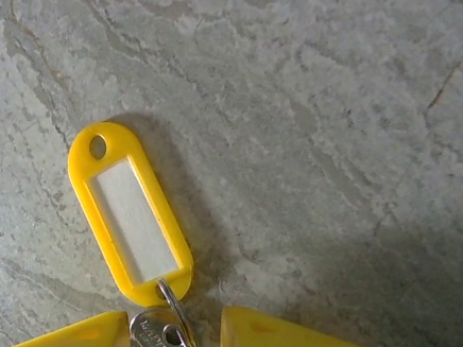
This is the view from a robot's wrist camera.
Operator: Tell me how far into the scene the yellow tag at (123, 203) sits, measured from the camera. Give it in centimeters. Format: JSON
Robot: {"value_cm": 10.4}
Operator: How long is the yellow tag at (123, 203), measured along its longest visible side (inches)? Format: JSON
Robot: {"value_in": 1.6}
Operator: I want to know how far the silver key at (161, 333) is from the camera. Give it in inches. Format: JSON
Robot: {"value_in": 4.0}
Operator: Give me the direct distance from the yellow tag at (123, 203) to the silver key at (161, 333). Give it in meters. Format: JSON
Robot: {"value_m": 0.034}
